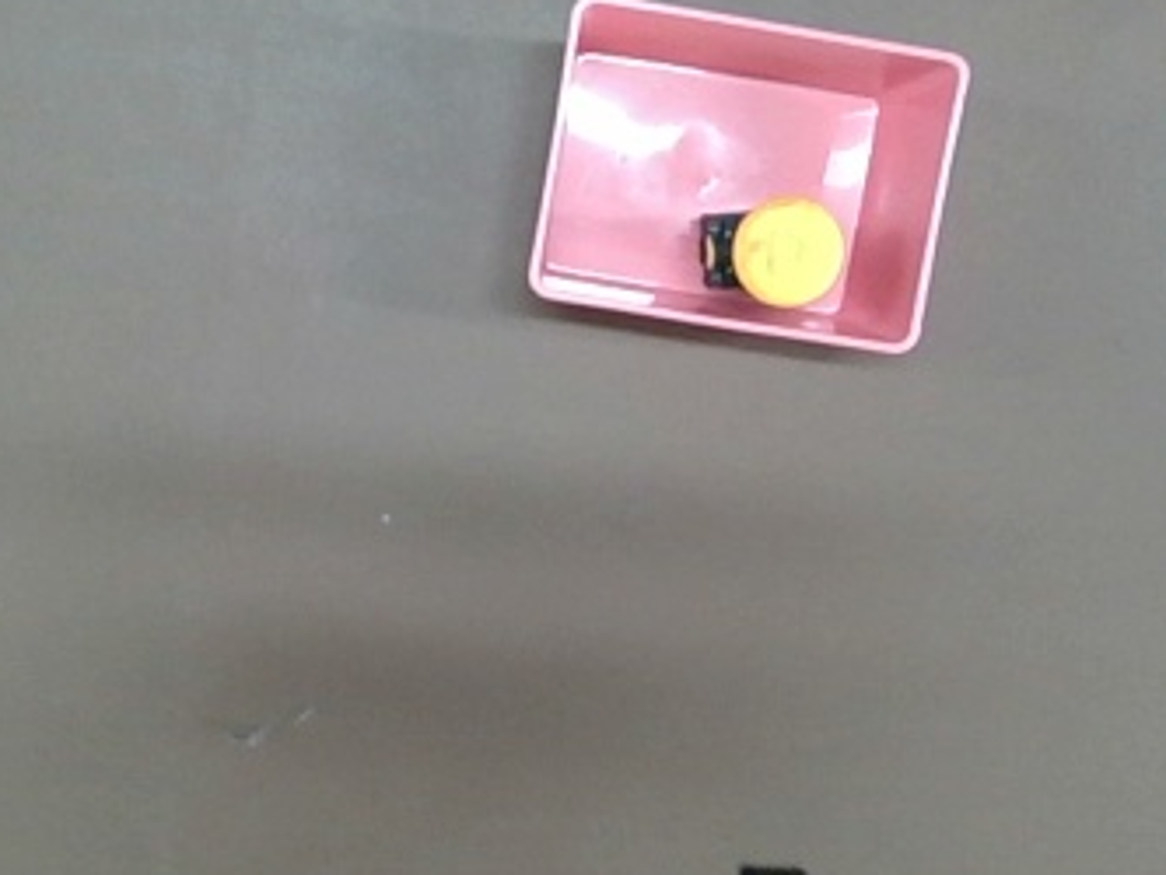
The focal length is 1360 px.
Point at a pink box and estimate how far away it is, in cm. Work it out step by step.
Position in the image: (635, 169)
Opposite edges: (551, 144), (941, 211)
Apparent size = √((941 − 551)² + (211 − 144)²) = 396 px
Real size ≈ 15.3 cm
Distance from the camera = focal length × real size / apparent size = 1360 × 15.3 / 396 = 52.5 cm
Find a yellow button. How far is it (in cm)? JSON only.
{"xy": [793, 246], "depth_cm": 47.9}
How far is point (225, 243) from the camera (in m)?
0.556
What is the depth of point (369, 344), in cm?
56.1
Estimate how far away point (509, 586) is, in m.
0.574
